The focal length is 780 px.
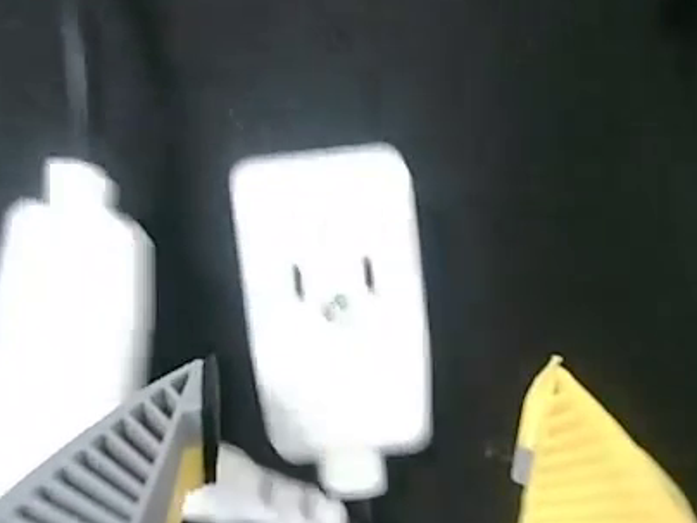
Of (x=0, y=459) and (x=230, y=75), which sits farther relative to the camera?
(x=230, y=75)

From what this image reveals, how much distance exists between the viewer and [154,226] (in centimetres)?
14.8

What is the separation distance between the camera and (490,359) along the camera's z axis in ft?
0.502

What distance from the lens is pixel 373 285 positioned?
14.4 cm

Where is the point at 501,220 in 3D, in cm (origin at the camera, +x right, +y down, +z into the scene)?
(2.9, -0.8, 15.6)

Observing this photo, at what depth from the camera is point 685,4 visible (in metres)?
0.164

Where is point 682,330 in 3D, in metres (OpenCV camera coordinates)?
(0.062, 0.013, 0.158)

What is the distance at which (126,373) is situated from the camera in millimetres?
123

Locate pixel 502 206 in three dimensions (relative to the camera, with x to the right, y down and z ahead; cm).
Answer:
(2.9, -1.1, 15.6)

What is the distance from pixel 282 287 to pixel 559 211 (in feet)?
0.184

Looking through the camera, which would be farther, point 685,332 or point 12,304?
point 685,332

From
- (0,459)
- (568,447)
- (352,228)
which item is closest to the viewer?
(568,447)

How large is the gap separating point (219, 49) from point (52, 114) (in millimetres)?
35

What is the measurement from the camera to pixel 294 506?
136mm

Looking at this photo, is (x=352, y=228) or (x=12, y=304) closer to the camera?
(x=12, y=304)

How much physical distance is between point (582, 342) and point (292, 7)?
85 millimetres

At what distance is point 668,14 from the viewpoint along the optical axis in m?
0.163

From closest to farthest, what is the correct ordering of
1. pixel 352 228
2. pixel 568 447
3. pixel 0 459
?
pixel 568 447, pixel 0 459, pixel 352 228

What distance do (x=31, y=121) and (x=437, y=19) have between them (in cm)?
8.2

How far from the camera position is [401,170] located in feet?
0.493

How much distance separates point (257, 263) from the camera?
0.473ft

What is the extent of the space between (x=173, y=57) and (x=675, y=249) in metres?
0.103
